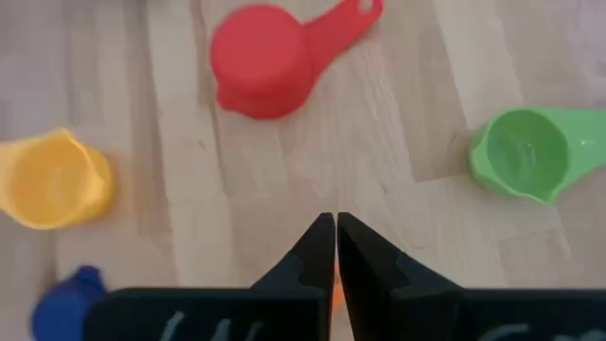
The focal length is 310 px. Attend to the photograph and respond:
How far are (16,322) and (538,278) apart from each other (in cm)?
37.6

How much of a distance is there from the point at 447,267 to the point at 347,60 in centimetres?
16.5

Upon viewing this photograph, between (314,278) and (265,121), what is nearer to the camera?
(314,278)

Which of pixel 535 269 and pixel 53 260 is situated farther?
pixel 53 260

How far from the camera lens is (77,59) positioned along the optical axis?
0.825 feet

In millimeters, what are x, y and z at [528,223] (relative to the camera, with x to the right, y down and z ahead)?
(153, 35, 207)

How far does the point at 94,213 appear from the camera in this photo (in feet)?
0.719

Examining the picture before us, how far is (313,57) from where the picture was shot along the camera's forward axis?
0.228 m

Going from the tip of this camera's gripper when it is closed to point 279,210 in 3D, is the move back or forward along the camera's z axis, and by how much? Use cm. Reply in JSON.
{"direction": "forward", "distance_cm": 11.3}

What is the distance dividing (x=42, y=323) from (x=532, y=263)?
33.5 centimetres

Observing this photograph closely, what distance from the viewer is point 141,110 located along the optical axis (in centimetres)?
24.1

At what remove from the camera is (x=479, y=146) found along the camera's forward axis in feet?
0.608

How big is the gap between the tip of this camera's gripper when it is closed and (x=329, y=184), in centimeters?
11.3

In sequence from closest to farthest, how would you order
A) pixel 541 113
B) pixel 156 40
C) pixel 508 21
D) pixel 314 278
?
1. pixel 314 278
2. pixel 541 113
3. pixel 508 21
4. pixel 156 40

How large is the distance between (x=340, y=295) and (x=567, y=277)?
0.151 meters

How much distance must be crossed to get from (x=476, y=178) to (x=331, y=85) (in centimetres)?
12.1

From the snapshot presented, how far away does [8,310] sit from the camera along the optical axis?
0.756 feet

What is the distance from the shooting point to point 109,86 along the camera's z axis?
0.807 feet

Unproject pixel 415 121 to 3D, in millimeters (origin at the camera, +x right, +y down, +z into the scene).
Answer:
(80, -37, 222)

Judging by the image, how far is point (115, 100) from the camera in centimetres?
24.4

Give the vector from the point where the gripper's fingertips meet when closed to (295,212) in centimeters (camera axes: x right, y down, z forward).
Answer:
(-1.7, 1.1, 11.2)

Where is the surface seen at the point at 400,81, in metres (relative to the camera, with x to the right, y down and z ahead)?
(0.071, -0.067, 0.226)

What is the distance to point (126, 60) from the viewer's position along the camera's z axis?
0.812 feet

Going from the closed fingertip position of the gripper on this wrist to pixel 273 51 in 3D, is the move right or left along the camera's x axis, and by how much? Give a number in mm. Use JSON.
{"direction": "left", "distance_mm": 30}

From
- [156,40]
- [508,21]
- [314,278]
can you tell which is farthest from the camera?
[156,40]

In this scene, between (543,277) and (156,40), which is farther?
(156,40)
